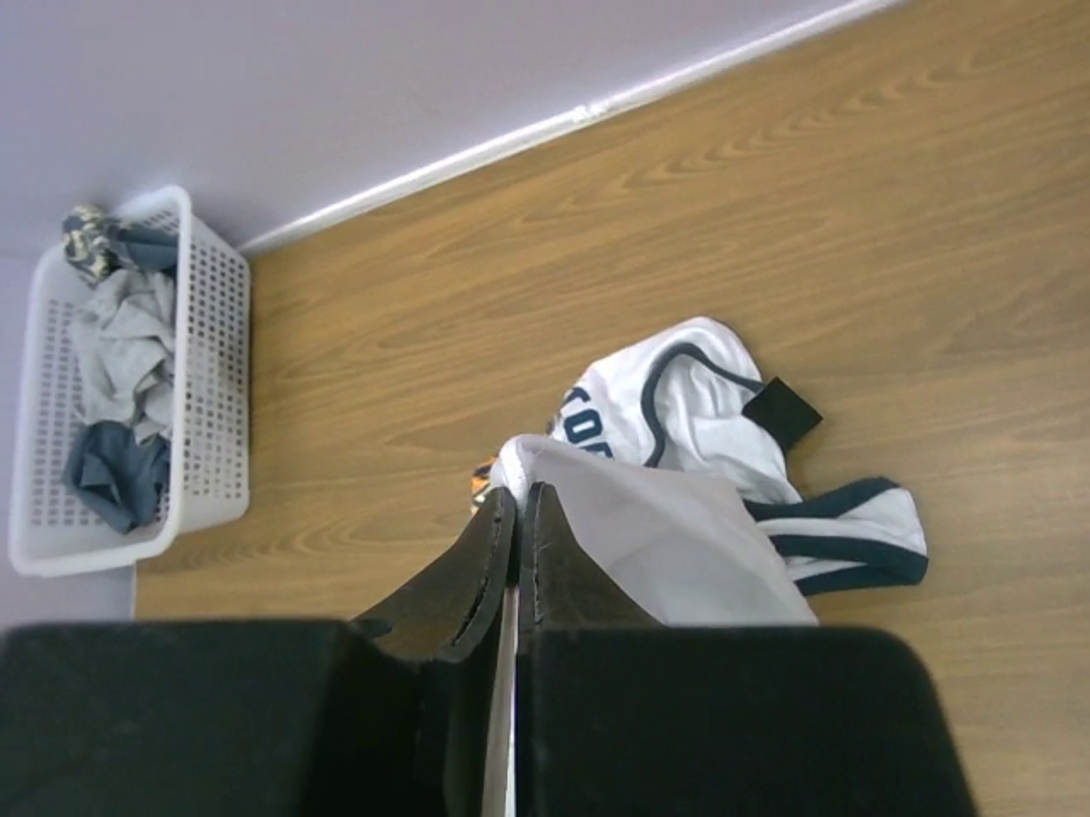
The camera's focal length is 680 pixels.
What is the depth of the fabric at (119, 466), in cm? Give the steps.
Actual span ~ 9.6 cm
Edge pixels: (102, 517), (132, 430)
Span in pixels = sqrt((132 - 102)**2 + (517 - 430)**2) = 92 px
Distance from the camera = focal length * actual span / span in pixels = 680 * 9.6 / 92 = 71.0 cm
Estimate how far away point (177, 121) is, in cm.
54.0
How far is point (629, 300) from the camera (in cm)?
50.7
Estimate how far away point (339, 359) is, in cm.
63.5
